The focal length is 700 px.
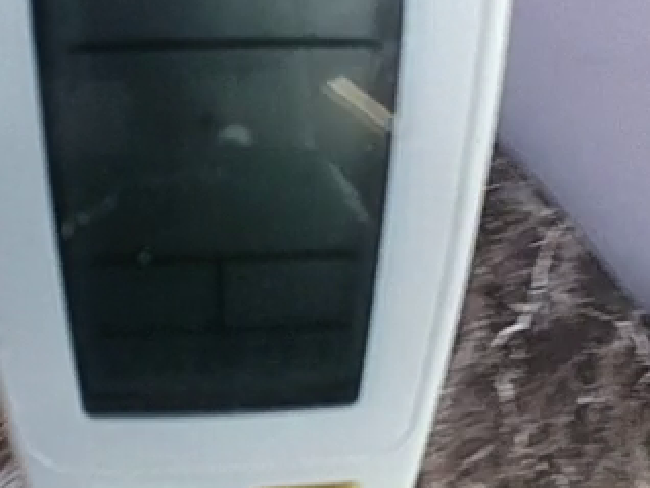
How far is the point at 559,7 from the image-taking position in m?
0.643

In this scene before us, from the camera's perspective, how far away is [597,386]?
0.552 meters

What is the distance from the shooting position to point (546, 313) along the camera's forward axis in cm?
56.2

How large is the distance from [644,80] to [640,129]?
0.163ft

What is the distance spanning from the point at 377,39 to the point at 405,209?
0.042 feet

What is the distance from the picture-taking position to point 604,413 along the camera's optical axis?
539mm

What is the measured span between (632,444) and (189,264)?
23.10 inches

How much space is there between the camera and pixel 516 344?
52.2 cm

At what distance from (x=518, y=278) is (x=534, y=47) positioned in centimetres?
25.8

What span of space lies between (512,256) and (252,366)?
21.32 inches

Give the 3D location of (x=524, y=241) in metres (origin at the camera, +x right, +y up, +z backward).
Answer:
(0.173, 0.000, -0.595)

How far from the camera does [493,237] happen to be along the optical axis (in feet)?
1.878

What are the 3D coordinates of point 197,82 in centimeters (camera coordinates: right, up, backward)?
(-0.8, 1.0, -4.4)

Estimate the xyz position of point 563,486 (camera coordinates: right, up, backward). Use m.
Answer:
(0.177, -0.176, -0.475)

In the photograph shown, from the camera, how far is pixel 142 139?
0.148 feet

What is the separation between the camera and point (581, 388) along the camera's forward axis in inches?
21.24

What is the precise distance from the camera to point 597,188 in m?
0.708

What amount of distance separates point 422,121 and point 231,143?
0.044ft
